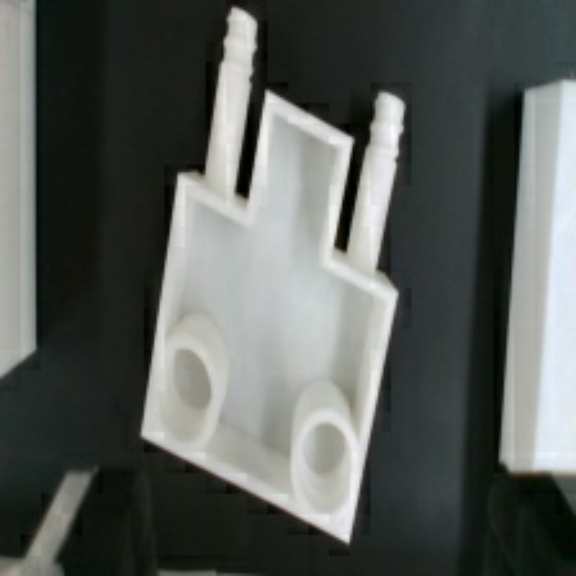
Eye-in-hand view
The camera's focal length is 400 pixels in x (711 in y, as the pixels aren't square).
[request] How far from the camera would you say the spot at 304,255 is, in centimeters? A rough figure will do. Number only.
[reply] 21
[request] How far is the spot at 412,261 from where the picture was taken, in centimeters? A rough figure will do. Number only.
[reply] 21
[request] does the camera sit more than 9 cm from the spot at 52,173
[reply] Yes
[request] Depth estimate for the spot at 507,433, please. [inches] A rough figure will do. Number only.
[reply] 8
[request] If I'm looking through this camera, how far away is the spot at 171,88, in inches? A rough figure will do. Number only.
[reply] 8
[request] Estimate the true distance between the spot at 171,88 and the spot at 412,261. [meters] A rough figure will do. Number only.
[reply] 0.13
